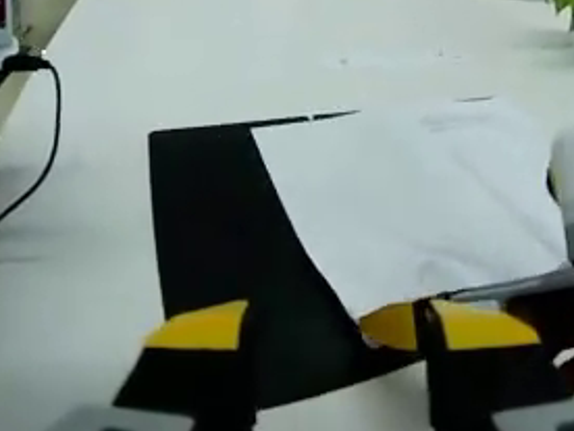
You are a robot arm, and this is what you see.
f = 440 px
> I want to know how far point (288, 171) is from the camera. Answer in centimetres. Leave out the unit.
42
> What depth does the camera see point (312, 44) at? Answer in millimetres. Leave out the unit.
707
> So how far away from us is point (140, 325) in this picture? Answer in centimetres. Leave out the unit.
28
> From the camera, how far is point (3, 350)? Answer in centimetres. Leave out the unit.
24
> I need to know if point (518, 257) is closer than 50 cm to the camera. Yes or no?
Yes
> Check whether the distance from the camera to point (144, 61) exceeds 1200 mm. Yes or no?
No
